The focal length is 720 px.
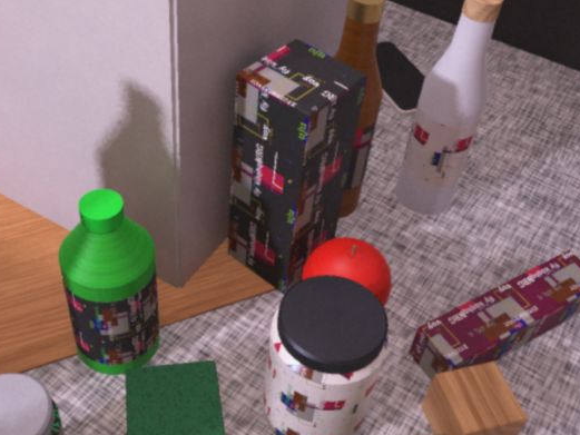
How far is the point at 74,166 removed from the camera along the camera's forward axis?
61.2cm

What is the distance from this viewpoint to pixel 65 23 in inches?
19.93

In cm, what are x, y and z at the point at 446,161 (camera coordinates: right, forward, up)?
(15.0, 69.8, 5.3)

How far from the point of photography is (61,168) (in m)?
0.624

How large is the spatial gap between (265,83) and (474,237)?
0.311 metres

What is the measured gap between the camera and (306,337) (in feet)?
1.569

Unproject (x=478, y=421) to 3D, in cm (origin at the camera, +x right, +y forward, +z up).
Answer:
(13.6, 53.0, -14.8)

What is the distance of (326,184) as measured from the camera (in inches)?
23.52

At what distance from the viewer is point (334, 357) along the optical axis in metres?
0.469

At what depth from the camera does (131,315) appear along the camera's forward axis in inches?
21.00

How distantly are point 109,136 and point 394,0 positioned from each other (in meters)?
0.623

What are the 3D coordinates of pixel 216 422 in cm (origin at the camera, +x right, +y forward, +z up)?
(-5.3, 52.3, -14.9)

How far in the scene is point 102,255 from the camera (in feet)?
1.627

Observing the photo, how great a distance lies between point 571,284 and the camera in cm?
64.7
